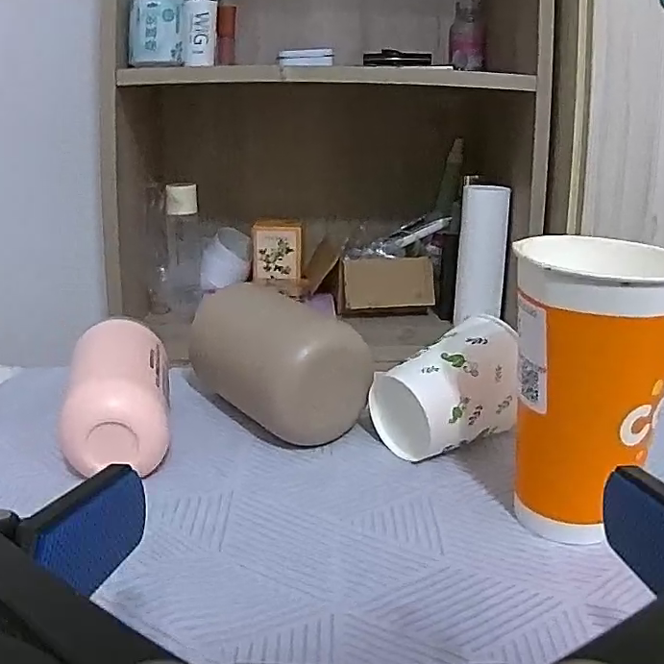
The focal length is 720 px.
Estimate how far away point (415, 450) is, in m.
0.391
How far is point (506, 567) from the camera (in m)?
0.302
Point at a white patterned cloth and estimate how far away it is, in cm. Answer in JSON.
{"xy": [339, 557], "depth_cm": 30.7}
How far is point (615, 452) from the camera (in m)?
0.300
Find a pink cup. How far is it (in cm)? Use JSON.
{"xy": [115, 404], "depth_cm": 33.5}
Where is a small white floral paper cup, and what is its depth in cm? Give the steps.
Location: (445, 389)
Edge pixels: (431, 344), (466, 442)
Span in pixels = sqrt((466 - 431)**2 + (442 - 344)**2) = 104 px
Actual span ~ 5.8 cm
Distance from the camera = focal length * actual span / span in pixels = 720 * 5.8 / 104 = 40.2 cm
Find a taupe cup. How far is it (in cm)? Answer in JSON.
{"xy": [282, 365], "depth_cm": 38.1}
